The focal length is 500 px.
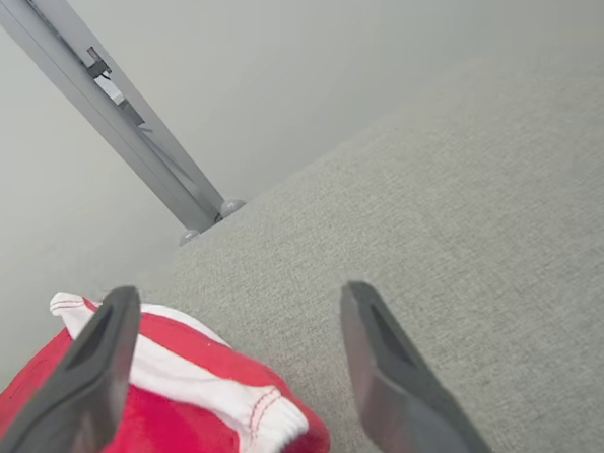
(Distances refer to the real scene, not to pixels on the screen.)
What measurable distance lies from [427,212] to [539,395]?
0.11 meters

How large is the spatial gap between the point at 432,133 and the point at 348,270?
0.12 m

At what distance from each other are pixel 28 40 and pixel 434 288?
54.0cm

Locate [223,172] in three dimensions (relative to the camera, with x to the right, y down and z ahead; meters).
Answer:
(-0.105, -0.072, 0.657)

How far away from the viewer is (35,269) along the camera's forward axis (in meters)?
0.67

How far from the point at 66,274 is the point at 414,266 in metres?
0.59

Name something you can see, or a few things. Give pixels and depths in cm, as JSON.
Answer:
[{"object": "grey metal rail", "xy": [59, 43], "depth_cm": 54.9}]

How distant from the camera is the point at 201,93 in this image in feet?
1.98

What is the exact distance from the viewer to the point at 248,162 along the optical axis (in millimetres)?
655

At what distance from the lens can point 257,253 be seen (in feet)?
1.04

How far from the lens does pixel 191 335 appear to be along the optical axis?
0.744ft

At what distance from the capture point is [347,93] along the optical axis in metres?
0.63

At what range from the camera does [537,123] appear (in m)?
0.27

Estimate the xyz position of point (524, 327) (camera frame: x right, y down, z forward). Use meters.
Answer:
(0.077, 0.036, 0.184)

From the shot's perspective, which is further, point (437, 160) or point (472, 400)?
point (437, 160)

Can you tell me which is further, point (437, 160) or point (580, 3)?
point (580, 3)

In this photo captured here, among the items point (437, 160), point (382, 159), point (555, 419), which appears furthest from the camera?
point (382, 159)

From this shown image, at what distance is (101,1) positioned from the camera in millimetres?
537
